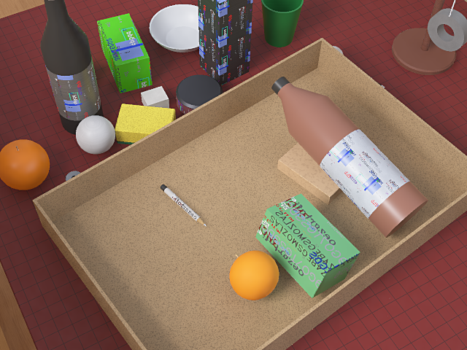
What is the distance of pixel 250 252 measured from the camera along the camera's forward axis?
1024 millimetres

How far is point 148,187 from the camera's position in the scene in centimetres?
117.0

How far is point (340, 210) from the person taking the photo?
115.0 centimetres

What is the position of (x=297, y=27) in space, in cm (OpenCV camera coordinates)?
(13.0, -30.1, 141.5)

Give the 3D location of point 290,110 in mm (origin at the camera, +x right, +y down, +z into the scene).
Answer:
(93, -105, 1133)

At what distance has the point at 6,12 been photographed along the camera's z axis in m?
2.729

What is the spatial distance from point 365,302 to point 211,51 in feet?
1.733

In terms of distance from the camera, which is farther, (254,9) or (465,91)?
(254,9)

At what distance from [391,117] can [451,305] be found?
0.354 metres

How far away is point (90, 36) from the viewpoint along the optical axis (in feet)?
4.555

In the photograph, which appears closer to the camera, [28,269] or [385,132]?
[28,269]

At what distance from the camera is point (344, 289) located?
39.26 inches

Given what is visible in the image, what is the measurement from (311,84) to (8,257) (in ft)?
2.056

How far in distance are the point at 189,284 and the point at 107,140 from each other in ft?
0.957

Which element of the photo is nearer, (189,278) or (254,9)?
(189,278)

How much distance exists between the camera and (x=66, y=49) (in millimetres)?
1081

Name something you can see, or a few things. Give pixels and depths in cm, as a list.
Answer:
- ball (95,134): 116.4 cm
- pen (182,204): 114.1 cm

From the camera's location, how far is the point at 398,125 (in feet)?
4.031
